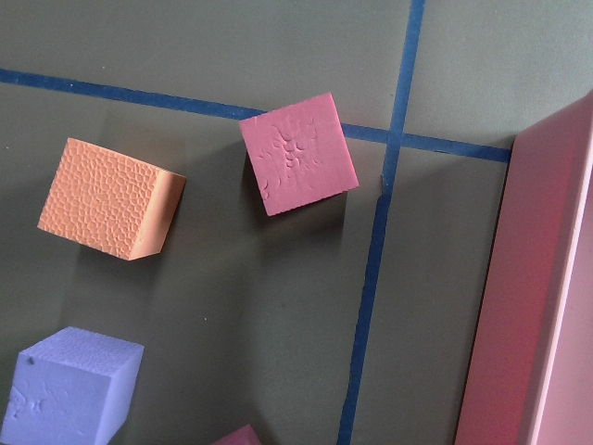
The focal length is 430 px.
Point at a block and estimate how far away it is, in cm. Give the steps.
Location: (112, 201)
Opposite edges: (53, 182), (169, 223)
Apparent size = sqrt((169 - 53)**2 + (223 - 182)**2) = 123 px
Actual size ~ 7.8 cm
Distance from the camera = focal length * actual size / apparent size = 430 * 7.8 / 123 = 27.3 cm
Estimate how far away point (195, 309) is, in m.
0.325
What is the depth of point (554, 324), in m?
0.224
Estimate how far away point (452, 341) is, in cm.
32.5
